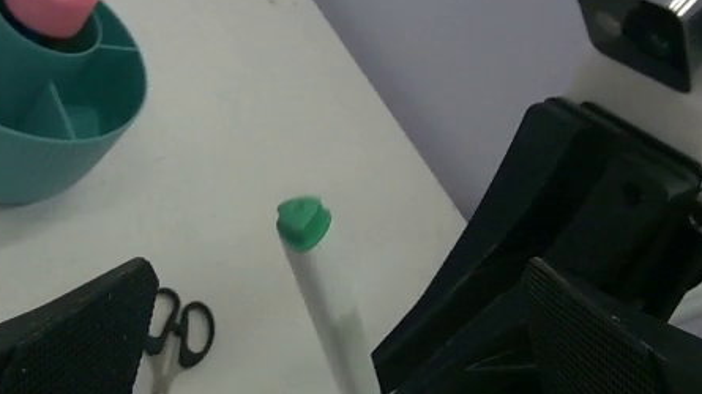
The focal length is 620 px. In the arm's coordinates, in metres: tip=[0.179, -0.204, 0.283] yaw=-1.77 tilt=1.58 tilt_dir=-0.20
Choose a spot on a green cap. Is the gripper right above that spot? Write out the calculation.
Green cap: pixel (303, 216)
Going straight down, the gripper lands at: (329, 299)
Offset right in the image ≈ -0.019 m
Offset up in the image ≈ 0.007 m
Image right, in the arm's axes = (cos(yaw), sin(yaw)) = (cos(-1.77), sin(-1.77)) = (-0.198, -0.980)
Image up, in the arm's axes = (-sin(yaw), cos(yaw)) = (0.980, -0.198)
Move = offset right × image right + offset up × image up = -0.019 × (-0.198, -0.980) + 0.007 × (0.980, -0.198) = (0.011, 0.017) m
Target = tip + move = (0.179, -0.204) + (0.011, 0.017) = (0.190, -0.187) m
Length of the move = √(0.011² + 0.017²) = 0.02025 m
Lined up (within 0.02 m)? 0.02025 ≥ 0.02, so no
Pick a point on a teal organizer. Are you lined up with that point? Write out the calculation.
Teal organizer: pixel (59, 104)
Going straight down, the gripper lands at: (329, 299)
Offset right in the image ≈ -0.058 m
Offset up in the image ≈ 0.197 m
Image right, in the arm's axes = (cos(yaw), sin(yaw)) = (cos(-1.77), sin(-1.77)) = (-0.198, -0.980)
Image up, in the arm's axes = (-sin(yaw), cos(yaw)) = (0.980, -0.198)
Move = offset right × image right + offset up × image up = -0.058 × (-0.198, -0.980) + 0.197 × (0.980, -0.198) = (0.205, 0.018) m
Target = tip + move = (0.179, -0.204) + (0.205, 0.018) = (0.384, -0.186) m
Length of the move = √(0.205² + 0.018²) = 0.206 m
Lined up (within 0.02 m)? 0.206 ≥ 0.02, so no
